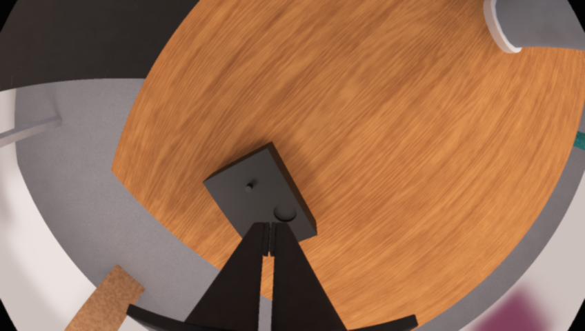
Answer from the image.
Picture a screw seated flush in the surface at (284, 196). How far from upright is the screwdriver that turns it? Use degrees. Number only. 0
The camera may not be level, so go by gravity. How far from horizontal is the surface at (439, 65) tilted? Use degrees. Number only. 0
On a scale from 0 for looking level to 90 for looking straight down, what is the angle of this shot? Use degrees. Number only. 71
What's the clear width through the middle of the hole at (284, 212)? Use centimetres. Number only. 2.3
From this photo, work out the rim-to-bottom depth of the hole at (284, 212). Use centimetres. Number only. 0.5
